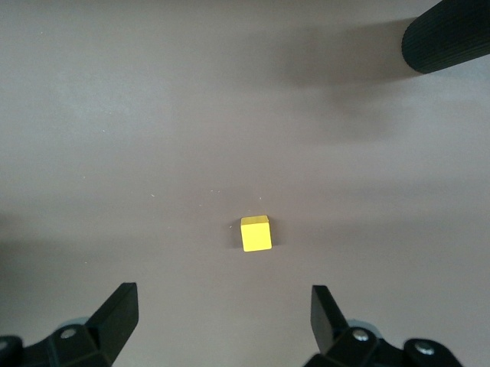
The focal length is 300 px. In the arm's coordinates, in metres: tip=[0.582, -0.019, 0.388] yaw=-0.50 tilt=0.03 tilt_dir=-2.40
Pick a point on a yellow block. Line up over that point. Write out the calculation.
Yellow block: pixel (256, 229)
Spot straight below the gripper: (241, 186)
Offset right in the image: about 0.026 m
Offset up in the image: about -0.069 m
Image right, in the arm's axes = (cos(yaw), sin(yaw)) = (cos(-0.50), sin(-0.50)) = (0.878, -0.479)
Image up, in the arm's axes = (-sin(yaw), cos(yaw)) = (0.479, 0.878)
Move = offset right * image right + offset up * image up = 0.026 * (0.878, -0.479) + (-0.069) * (0.479, 0.878) = (-0.010, -0.073) m
New position = tip + move = (0.582, -0.019) + (-0.010, -0.073) = (0.572, -0.092) m
Length of the move = sqrt((-0.010)^2 + (-0.073)^2) = 0.074 m
Lined up to begin with (within 0.02 m)? 0.074 >= 0.02, so no
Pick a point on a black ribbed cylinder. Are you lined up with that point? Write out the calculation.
Black ribbed cylinder: pixel (449, 34)
Spot straight below the gripper: (241, 186)
Offset right in the image: about 0.277 m
Offset up in the image: about 0.219 m
Image right, in the arm's axes = (cos(yaw), sin(yaw)) = (cos(-0.50), sin(-0.50)) = (0.878, -0.479)
Image up, in the arm's axes = (-sin(yaw), cos(yaw)) = (0.479, 0.878)
Move = offset right * image right + offset up * image up = 0.277 * (0.878, -0.479) + 0.219 * (0.479, 0.878) = (0.348, 0.060) m
New position = tip + move = (0.582, -0.019) + (0.348, 0.060) = (0.930, 0.041) m
Length of the move = sqrt(0.348^2 + 0.060^2) = 0.353 m
Lined up (within 0.02 m)? 0.353 >= 0.02, so no
